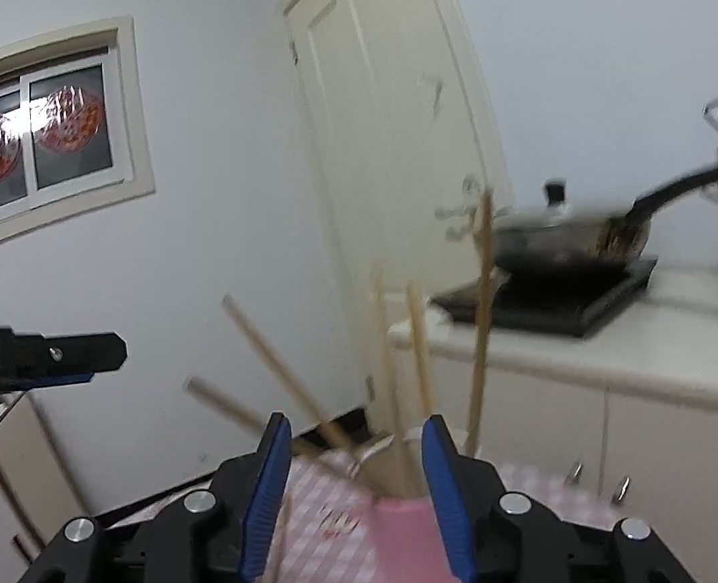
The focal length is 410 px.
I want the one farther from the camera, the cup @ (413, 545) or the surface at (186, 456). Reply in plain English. Of the cup @ (413, 545) and the surface at (186, 456), the more remote from the camera is the surface at (186, 456).
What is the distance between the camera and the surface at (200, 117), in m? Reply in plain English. The surface at (200, 117) sits 1.511 m from the camera.
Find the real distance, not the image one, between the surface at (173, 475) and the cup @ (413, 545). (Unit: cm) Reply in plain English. distance from the surface at (173, 475) to the cup @ (413, 545) is roughly 162.6 cm
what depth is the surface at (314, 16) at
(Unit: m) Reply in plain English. Relative to the camera, the surface at (314, 16) sits at a depth of 1.407 m.
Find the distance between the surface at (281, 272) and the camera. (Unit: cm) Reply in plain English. The surface at (281, 272) lies at roughly 171.0 cm from the camera.
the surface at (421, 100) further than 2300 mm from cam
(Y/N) N
